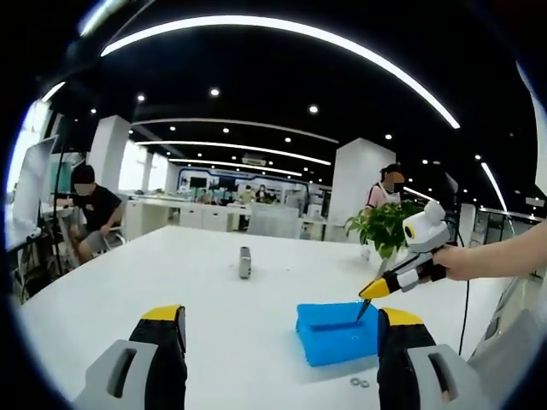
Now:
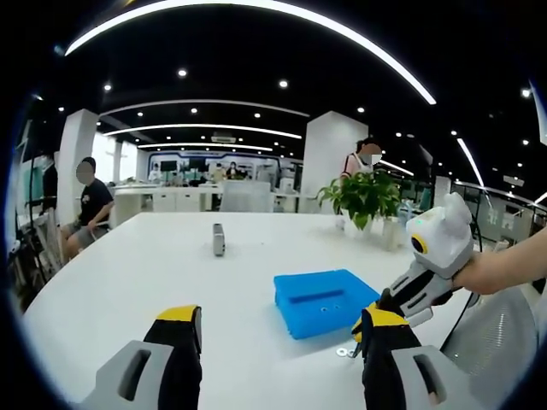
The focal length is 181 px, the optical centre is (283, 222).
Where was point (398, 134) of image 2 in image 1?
[425, 161]
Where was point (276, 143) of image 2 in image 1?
[305, 169]
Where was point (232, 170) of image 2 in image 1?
[261, 192]
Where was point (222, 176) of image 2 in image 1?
[251, 198]
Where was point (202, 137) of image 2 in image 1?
[233, 157]
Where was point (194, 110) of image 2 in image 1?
[226, 130]
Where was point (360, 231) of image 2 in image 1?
[385, 262]
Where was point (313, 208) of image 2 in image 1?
[339, 237]
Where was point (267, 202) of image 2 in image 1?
[295, 228]
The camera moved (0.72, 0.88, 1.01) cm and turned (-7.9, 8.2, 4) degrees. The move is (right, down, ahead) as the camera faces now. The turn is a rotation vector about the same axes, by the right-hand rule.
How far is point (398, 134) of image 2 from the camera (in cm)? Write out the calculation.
Same point in image 1: (425, 161)
Lens distortion: too large to triangulate
Depth by eye ≈ 334.6 cm
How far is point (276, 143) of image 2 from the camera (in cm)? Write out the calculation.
Same point in image 1: (305, 169)
Lens distortion: small
Without the rotation = (305, 169) rotated by (7.9, -8.2, -4) degrees = (275, 140)
Disparity in y = 140 − 143 = -3 px, too small to triangulate
Depth by eye ≈ 484.3 cm
